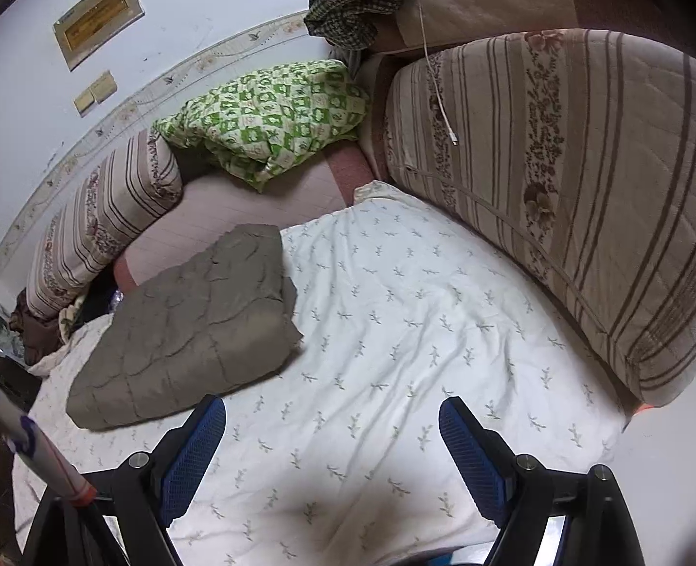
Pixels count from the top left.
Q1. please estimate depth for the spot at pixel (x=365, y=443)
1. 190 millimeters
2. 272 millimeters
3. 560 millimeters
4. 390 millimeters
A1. 2.

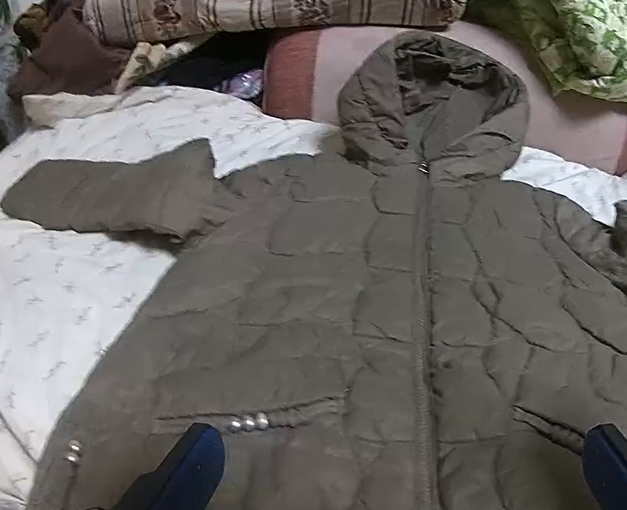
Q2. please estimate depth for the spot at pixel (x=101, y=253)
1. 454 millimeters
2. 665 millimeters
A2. 1.

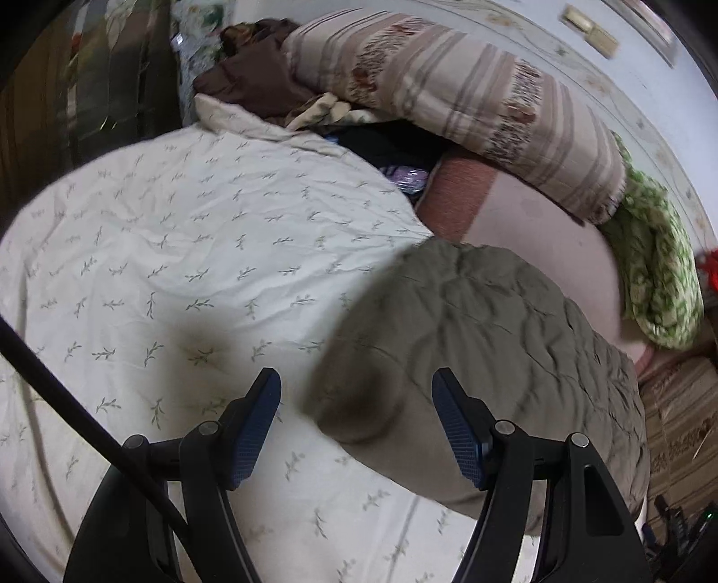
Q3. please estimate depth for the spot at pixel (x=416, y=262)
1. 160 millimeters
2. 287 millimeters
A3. 2.

